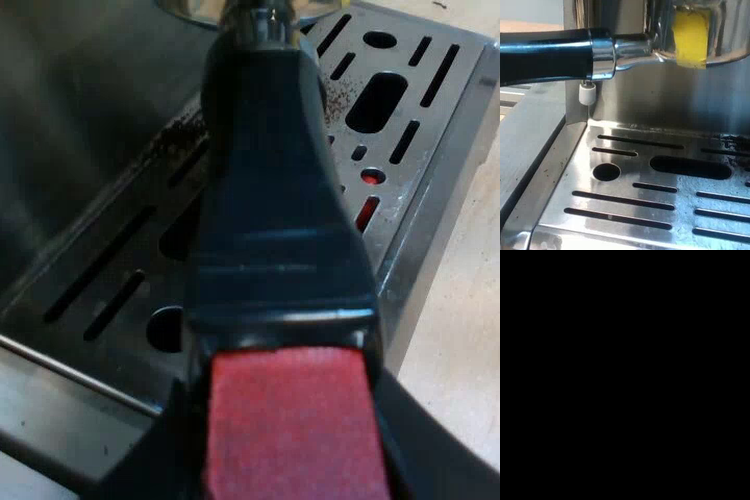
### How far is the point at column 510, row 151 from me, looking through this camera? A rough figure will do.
317 millimetres

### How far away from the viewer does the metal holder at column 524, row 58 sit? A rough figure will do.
194 millimetres

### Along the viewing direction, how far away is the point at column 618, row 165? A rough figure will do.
294 millimetres

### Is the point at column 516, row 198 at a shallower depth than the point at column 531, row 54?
no

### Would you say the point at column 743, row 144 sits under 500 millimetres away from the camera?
yes

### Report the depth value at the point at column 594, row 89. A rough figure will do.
317 millimetres

